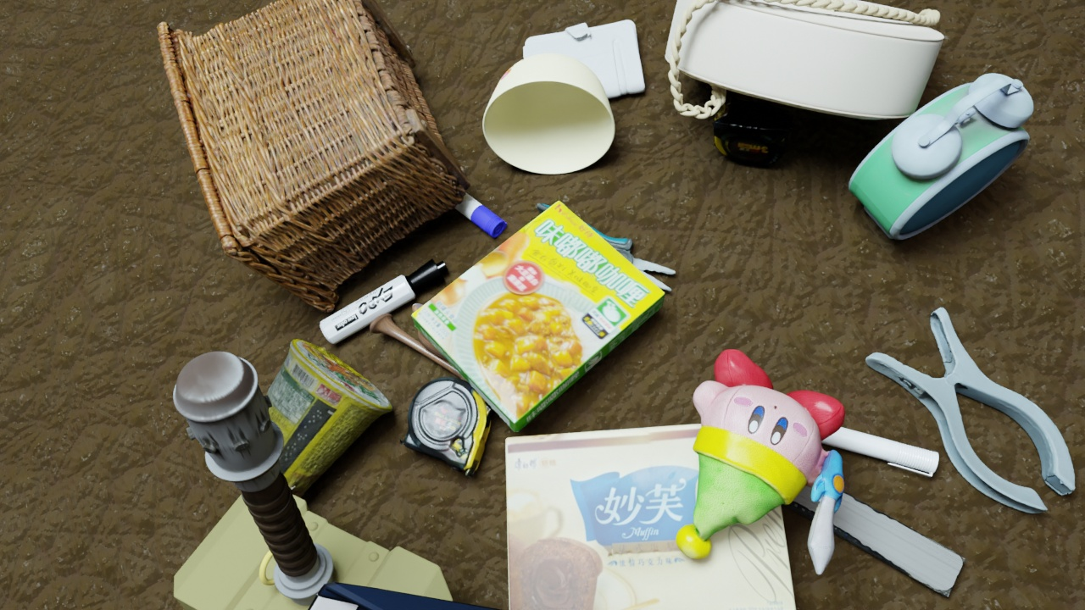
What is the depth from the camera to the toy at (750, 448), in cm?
54.3
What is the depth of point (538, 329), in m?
0.637
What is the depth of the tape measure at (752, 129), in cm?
69.1
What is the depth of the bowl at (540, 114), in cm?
71.2
